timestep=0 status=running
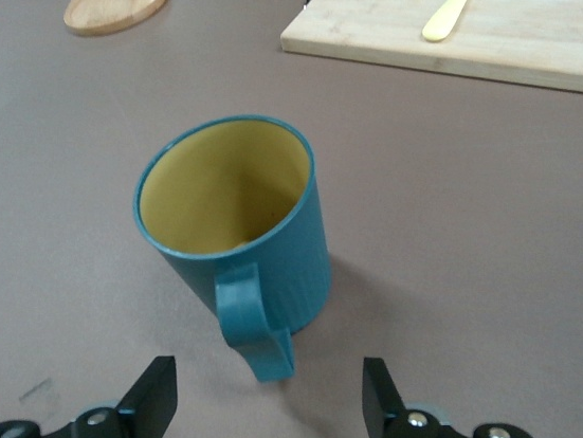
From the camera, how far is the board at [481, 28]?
Roughly 35.1 centimeters.
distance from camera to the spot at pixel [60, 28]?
Roughly 55.3 centimeters.
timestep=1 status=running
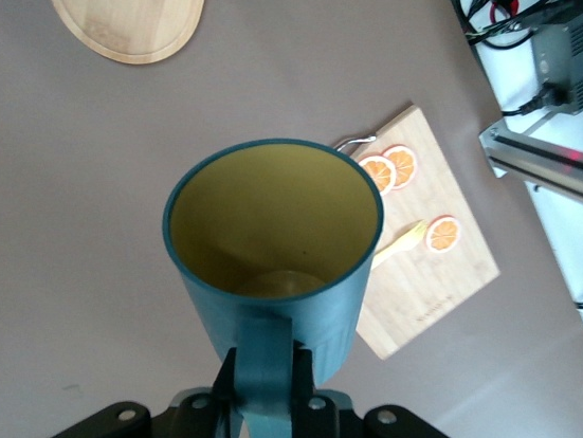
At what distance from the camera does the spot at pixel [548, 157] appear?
Roughly 47.7 centimeters.
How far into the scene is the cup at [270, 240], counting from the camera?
Roughly 20.4 centimeters.
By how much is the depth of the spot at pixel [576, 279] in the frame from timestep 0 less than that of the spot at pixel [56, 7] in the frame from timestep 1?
15.7 centimeters.
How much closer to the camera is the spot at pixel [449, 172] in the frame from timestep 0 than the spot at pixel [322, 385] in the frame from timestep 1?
39.0 centimeters.
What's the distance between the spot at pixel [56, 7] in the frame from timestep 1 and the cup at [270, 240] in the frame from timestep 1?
Roughly 33.5 centimeters.
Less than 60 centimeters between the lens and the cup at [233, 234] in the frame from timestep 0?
Yep.
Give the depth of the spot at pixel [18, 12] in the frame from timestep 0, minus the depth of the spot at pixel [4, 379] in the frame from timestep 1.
9.6 centimeters.
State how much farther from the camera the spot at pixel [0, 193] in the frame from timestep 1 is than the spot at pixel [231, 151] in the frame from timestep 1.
Roughly 26.0 centimeters.
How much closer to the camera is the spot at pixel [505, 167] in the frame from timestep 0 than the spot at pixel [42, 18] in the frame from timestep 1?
10.9 centimeters.
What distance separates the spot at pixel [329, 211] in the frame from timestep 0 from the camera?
Roughly 28.0 centimeters.
